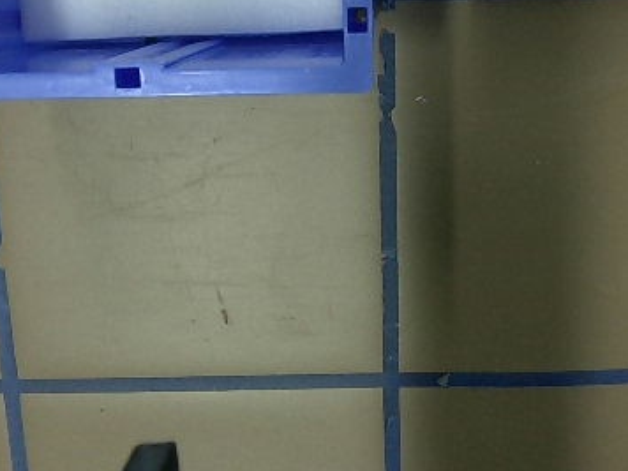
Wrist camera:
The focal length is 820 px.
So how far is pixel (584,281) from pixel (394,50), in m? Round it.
Roughly 0.18 metres.

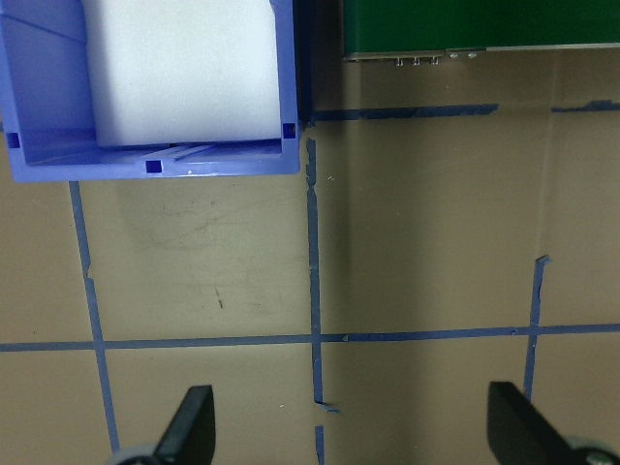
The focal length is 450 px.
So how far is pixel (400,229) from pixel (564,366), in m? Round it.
Roughly 0.25 metres.

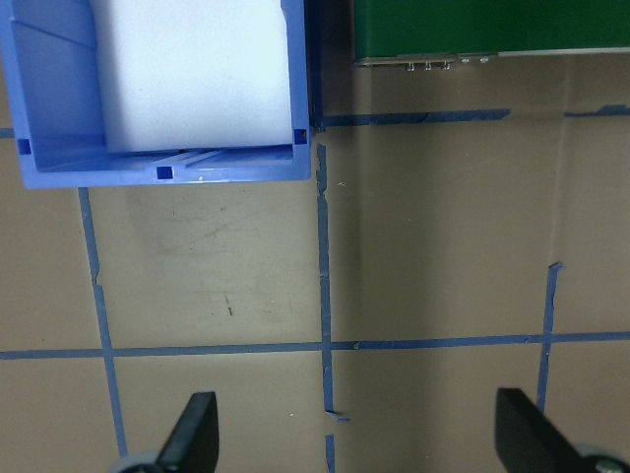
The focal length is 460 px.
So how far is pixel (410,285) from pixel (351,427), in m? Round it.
Roughly 0.18 metres.

